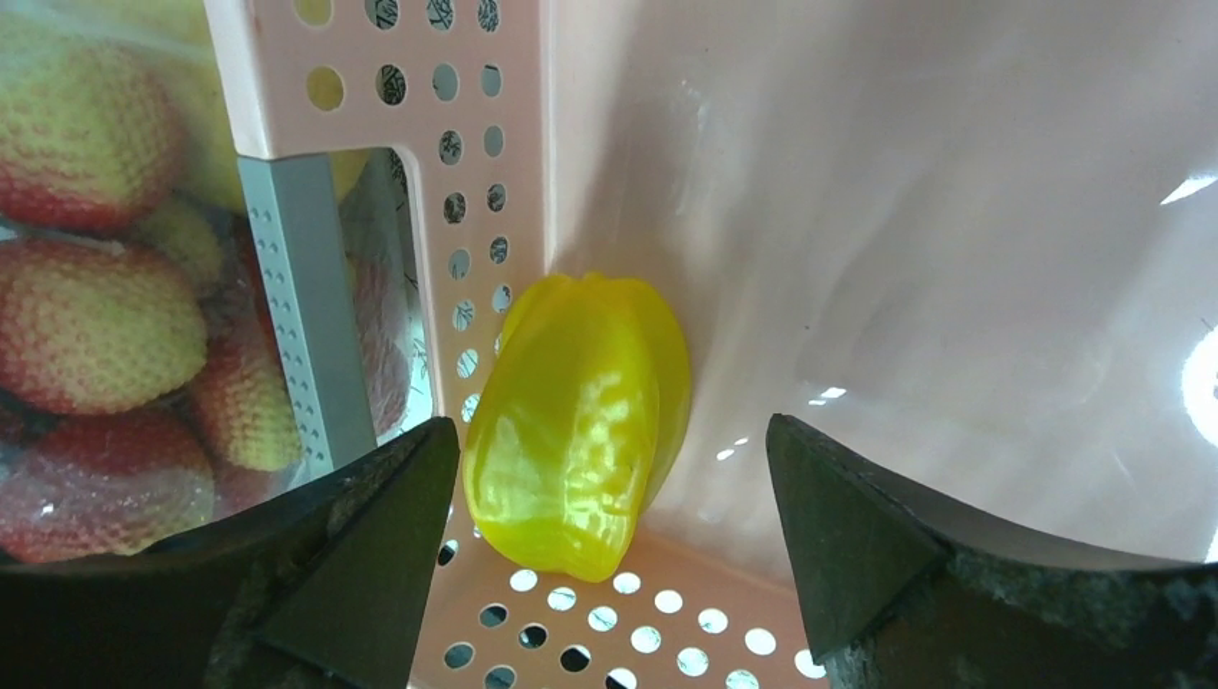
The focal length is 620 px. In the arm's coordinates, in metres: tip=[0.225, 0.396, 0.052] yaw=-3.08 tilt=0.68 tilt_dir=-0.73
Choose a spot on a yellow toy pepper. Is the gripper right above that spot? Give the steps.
Yellow toy pepper: pixel (580, 416)
Spot straight below the gripper: (620, 420)
Error right in the picture ≈ -0.009 m
Error up in the picture ≈ 0.001 m
Picture right, in the arm's axes = (cos(yaw), sin(yaw)) = (cos(-3.08), sin(-3.08)) = (-0.998, -0.062)
Picture up, in the arm's axes = (-sin(yaw), cos(yaw)) = (0.062, -0.998)
Move = error right × picture right + error up × picture up = -0.009 × (-0.998, -0.062) + 0.001 × (0.062, -0.998) = (0.009, 0.000) m
Target = tip + move = (0.225, 0.396) + (0.009, 0.000) = (0.234, 0.396) m
Length of the move = √(0.009² + 0.000²) = 0.009 m
Lined up (within 0.02 m)? 0.009 < 0.02, so yes
